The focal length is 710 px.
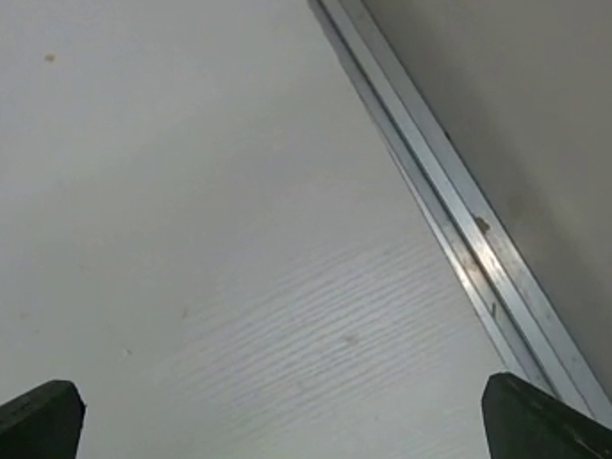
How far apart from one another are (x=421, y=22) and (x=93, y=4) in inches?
8.32

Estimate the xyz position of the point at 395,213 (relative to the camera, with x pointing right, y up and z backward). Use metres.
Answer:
(0.050, 0.008, -0.397)

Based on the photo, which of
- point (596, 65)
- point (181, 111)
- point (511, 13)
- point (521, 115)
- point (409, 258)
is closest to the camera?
point (596, 65)

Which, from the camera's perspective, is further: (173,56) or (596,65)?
(173,56)

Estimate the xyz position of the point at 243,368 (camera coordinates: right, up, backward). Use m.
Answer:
(-0.033, -0.075, -0.374)

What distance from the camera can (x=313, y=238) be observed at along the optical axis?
396 millimetres

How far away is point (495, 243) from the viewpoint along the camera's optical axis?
0.386 m

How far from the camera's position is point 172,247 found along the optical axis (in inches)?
15.90

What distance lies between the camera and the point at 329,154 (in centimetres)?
41.4

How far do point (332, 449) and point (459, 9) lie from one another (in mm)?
235

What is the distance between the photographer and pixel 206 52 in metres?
0.448

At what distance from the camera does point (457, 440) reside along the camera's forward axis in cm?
34.7

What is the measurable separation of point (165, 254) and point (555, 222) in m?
0.213

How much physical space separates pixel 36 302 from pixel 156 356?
3.15 inches

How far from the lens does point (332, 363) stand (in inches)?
14.53

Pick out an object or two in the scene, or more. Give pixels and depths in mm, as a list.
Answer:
- edge rail (445, 197): 400 mm

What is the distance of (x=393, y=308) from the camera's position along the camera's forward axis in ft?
1.236

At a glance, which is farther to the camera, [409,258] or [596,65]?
[409,258]
